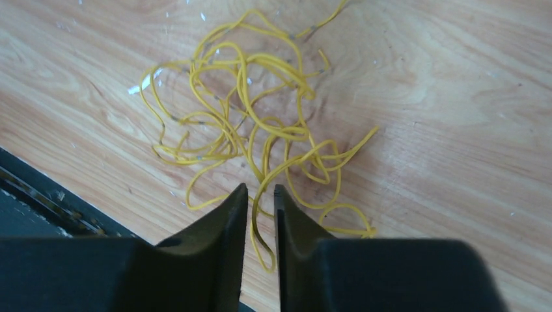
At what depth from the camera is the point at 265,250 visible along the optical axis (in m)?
0.179

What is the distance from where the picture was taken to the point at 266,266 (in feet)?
0.593

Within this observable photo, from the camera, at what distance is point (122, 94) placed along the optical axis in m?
0.191

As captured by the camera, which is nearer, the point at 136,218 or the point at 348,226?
the point at 348,226

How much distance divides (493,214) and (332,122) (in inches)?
3.61

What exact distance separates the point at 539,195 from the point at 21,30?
34.3 centimetres

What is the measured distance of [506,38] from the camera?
124 mm

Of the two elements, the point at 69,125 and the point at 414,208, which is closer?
the point at 414,208

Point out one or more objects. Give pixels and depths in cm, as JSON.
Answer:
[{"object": "worktop", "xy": [455, 97], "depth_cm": 13.4}]

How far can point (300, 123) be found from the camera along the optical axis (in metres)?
0.158

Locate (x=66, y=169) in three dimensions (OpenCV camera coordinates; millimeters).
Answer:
(-163, 12, 219)

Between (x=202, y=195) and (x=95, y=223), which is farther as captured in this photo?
(x=95, y=223)

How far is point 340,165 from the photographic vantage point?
0.155m

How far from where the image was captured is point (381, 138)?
14.7cm

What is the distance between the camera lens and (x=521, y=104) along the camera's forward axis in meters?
0.127

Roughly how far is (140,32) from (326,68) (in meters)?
0.122

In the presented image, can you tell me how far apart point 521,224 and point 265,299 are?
14.9 cm

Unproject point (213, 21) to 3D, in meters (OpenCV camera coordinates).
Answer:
(-0.035, -0.078, 0.163)
